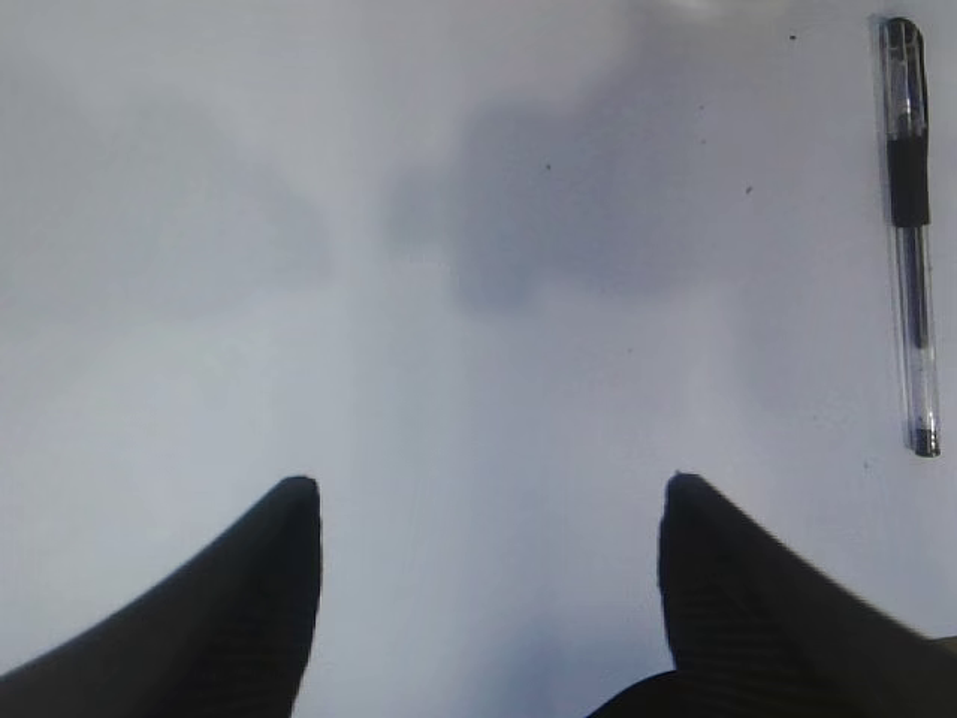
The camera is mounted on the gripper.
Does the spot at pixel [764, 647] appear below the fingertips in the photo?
Yes

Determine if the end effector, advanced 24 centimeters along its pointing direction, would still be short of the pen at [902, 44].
No

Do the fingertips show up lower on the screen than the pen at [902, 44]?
Yes

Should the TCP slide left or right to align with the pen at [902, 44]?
Right

